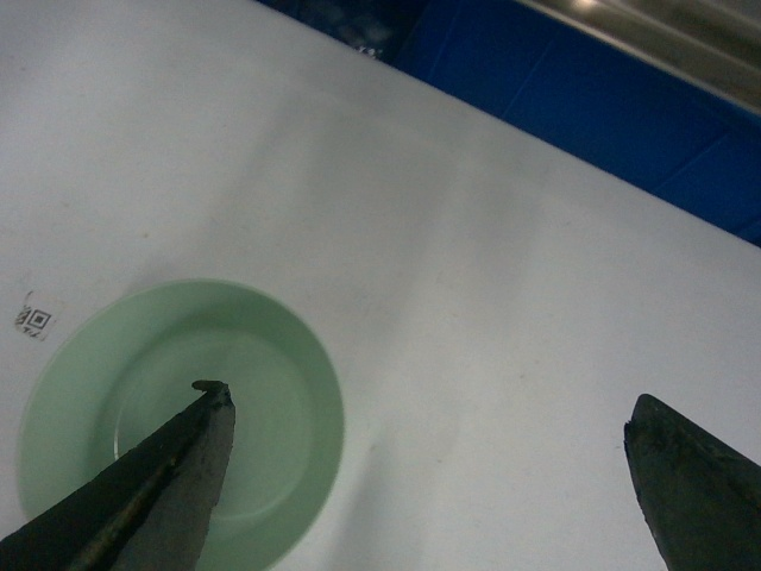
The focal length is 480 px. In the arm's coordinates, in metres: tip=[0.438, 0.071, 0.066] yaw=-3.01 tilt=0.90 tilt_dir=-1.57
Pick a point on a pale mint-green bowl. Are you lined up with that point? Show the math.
Pale mint-green bowl: pixel (120, 377)
Spot straight below the gripper: (359, 442)
Error right in the image ≈ -0.107 m
Error up in the image ≈ 0.022 m
Image right, in the arm's axes = (cos(yaw), sin(yaw)) = (cos(-3.01), sin(-3.01)) = (-0.991, -0.131)
Image up, in the arm's axes = (-sin(yaw), cos(yaw)) = (0.131, -0.991)
Move = error right × image right + error up × image up = -0.107 × (-0.991, -0.131) + 0.022 × (0.131, -0.991) = (0.109, -0.008) m
New position = tip + move = (0.438, 0.071) + (0.109, -0.008) = (0.547, 0.063) m
Distance to move = √(0.109² + (-0.008)²) = 0.109 m
Lined up (within 0.02 m)? 0.109 ≥ 0.02, so no
